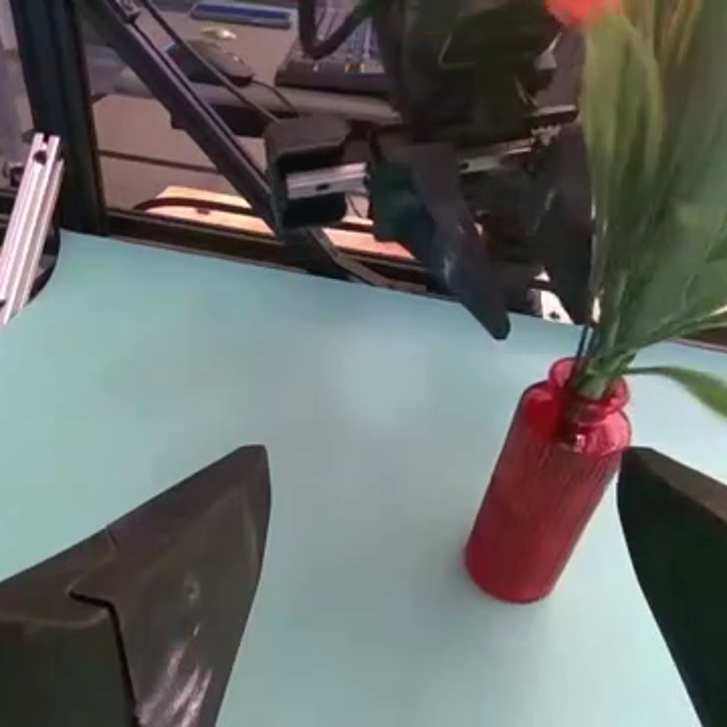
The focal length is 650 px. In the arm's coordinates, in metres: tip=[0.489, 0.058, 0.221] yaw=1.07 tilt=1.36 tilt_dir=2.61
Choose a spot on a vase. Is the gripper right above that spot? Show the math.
Vase: pixel (544, 485)
Going straight down, the gripper lands: below the picture
Gap right in the picture ~ 0.073 m
Gap up in the picture ~ 0.133 m
Picture right, in the arm's axes = (cos(yaw), sin(yaw)) = (cos(1.07), sin(1.07)) = (0.480, 0.877)
Picture up, in the arm's axes = (-sin(yaw), cos(yaw)) = (-0.877, 0.480)
Move = gap right * picture right + gap up * picture up = 0.073 * (0.480, 0.877) + 0.133 * (-0.877, 0.480) = (-0.082, 0.128) m
Goal = tip + move = (0.489, 0.058) + (-0.082, 0.128) = (0.407, 0.186) m
Length of the move = sqrt((-0.082)**2 + 0.128**2) = 0.152 m
Lined up (within 0.02 m)? 0.152 >= 0.02, so no
